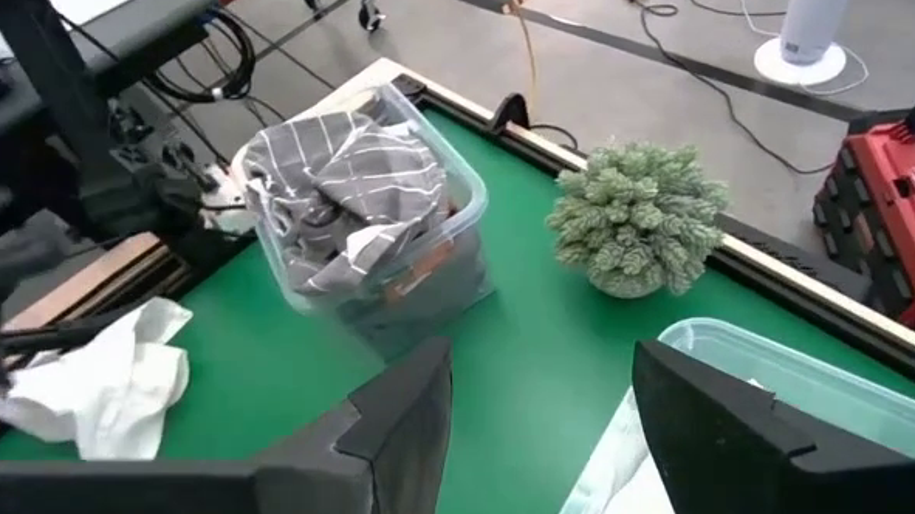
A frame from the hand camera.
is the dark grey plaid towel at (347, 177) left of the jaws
yes
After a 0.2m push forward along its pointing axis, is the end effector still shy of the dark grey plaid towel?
yes
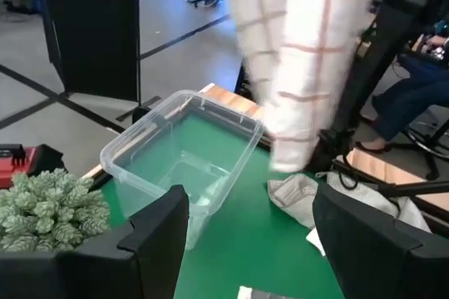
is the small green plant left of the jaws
yes
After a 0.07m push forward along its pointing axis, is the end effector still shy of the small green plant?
yes
